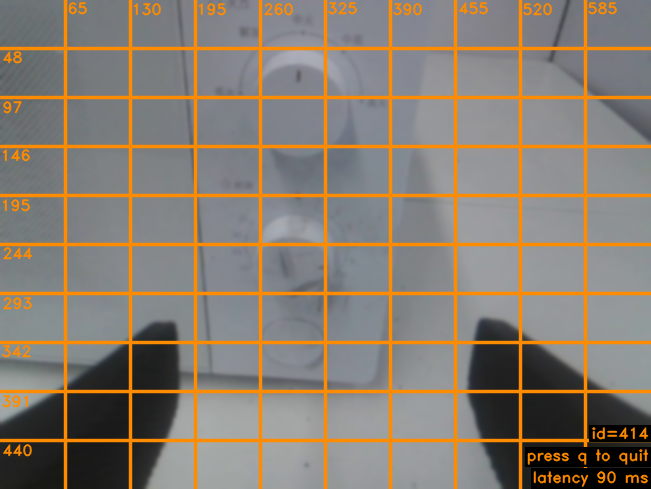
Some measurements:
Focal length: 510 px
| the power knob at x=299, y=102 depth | 0.188 m. |
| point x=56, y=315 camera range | 0.279 m. |
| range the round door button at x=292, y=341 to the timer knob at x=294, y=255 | 0.072 m. |
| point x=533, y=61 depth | 1.048 m. |
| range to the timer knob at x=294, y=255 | 0.226 m. |
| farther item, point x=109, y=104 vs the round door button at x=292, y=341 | The round door button at x=292, y=341. |
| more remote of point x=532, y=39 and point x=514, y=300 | Point x=532, y=39. |
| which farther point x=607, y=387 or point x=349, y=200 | Point x=607, y=387. |
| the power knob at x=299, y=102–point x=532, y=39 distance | 0.979 m. |
